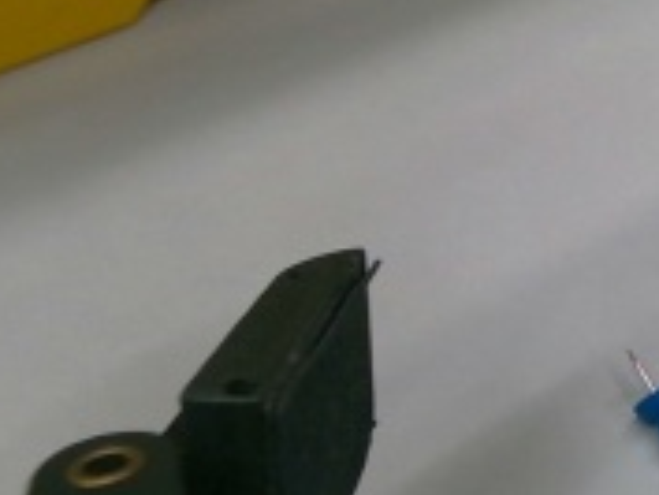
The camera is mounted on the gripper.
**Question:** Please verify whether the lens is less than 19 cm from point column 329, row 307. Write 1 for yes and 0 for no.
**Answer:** 1

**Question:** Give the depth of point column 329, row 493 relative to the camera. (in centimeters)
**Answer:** 8.2

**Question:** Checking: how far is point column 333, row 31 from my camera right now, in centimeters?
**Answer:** 20.4

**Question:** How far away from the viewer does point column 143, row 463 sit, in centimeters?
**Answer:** 6.9

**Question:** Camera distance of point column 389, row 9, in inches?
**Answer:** 8.1

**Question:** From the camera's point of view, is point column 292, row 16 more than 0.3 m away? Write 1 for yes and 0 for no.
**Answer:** 0

